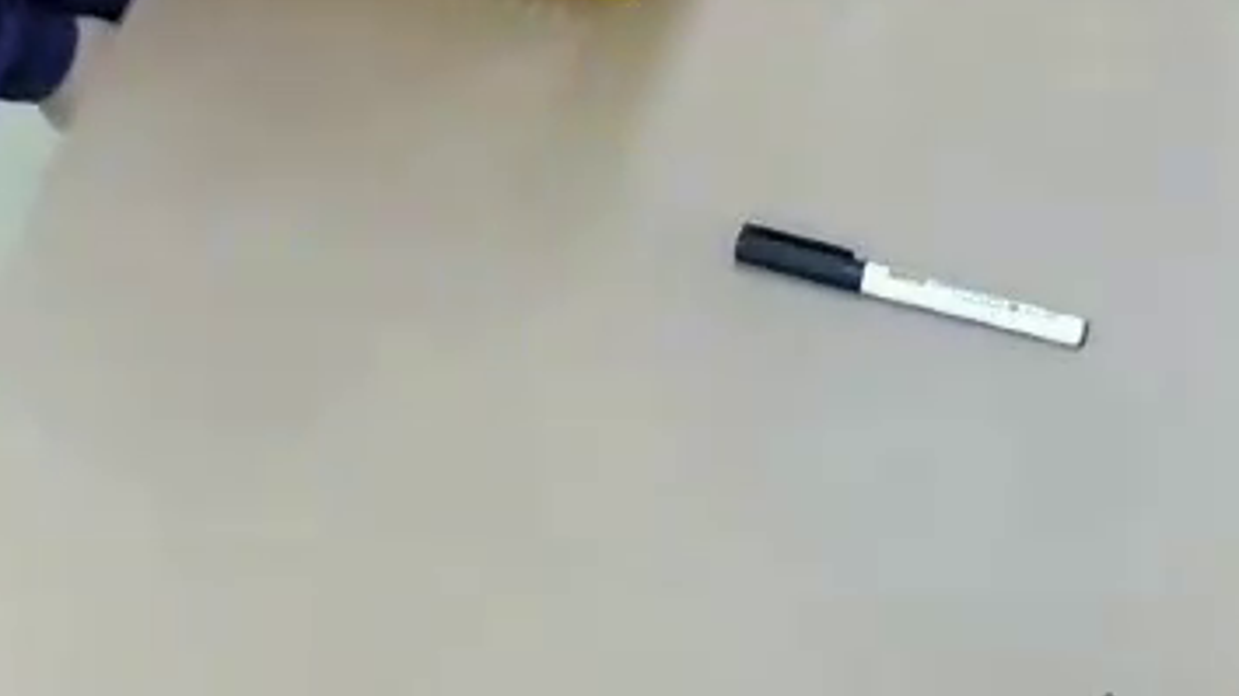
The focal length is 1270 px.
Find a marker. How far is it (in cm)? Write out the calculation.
Pixel: (908, 288)
Opposite edges: (735, 240), (1087, 336)
Apparent size = √((1087 - 735)² + (336 - 240)²) = 365 px
Actual size ≈ 13.9 cm
Distance = focal length · actual size / apparent size = 1270 · 13.9 / 365 = 48.4 cm
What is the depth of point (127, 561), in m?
0.500
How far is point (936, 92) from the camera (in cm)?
49.2
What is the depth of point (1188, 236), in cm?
46.5
